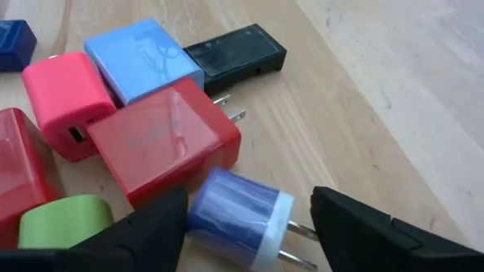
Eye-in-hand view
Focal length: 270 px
Query: Does the photo show a pale blue charger? Answer in JSON.
Result: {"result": true}
Query: how far left or right do the fingers have to go to be in line with the blue round plug adapter at pixel 238,218
(Unit: millimeters) Answer in JSON. Count right as positive.
Result: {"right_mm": -5}
